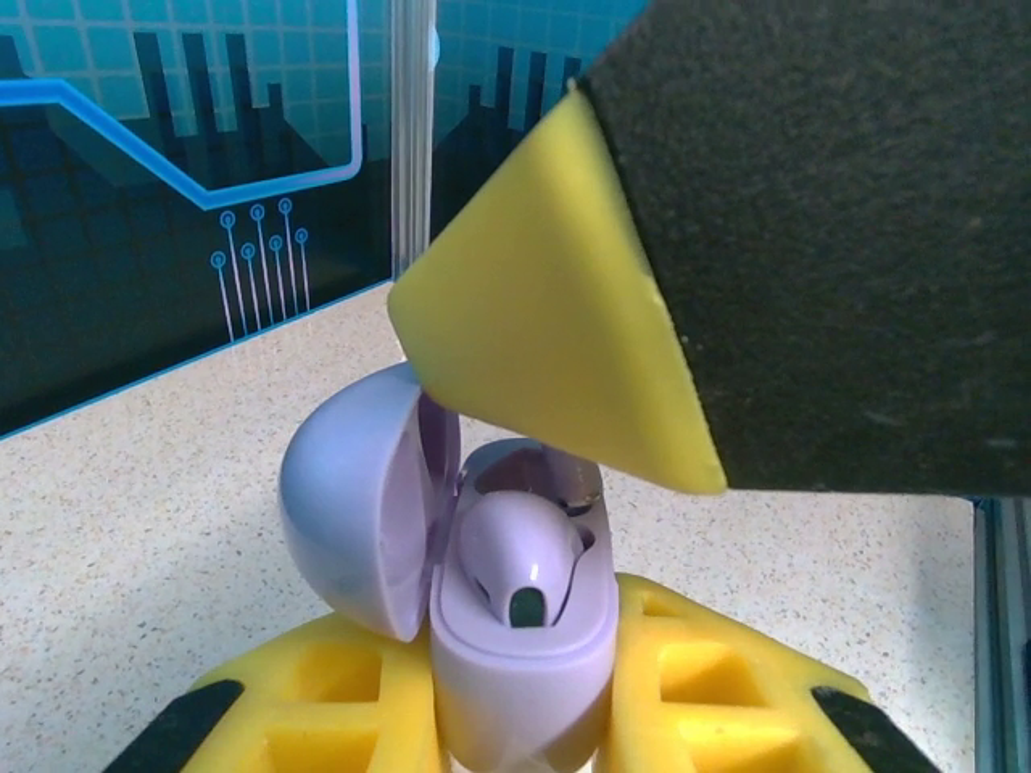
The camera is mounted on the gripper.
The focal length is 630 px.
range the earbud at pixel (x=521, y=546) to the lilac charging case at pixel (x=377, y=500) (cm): 1.5
